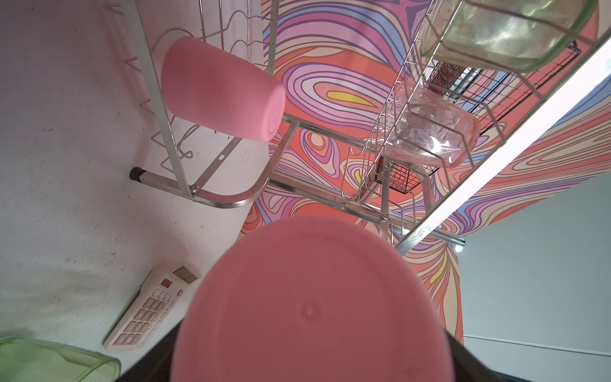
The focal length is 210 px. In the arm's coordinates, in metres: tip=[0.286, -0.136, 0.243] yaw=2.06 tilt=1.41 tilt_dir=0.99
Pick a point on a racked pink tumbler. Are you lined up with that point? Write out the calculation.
Racked pink tumbler: pixel (219, 93)
Going straight down, the gripper lands: left of the picture
Gap right in the picture ≈ 0.105 m
Gap up in the picture ≈ -0.096 m
Picture right, in the arm's axes = (cos(yaw), sin(yaw)) = (cos(2.06), sin(2.06)) = (-0.470, 0.883)
Picture up, in the arm's axes = (-sin(yaw), cos(yaw)) = (-0.883, -0.470)
Move = gap right × picture right + gap up × picture up = 0.105 × (-0.470, 0.883) + (-0.096) × (-0.883, -0.470) = (0.035, 0.138) m
Goal = tip + move = (0.286, -0.136) + (0.035, 0.138) = (0.321, 0.002) m
Length of the move = √(0.035² + 0.138²) = 0.142 m
Lined up (within 0.02 m)? 0.142 ≥ 0.02, so no
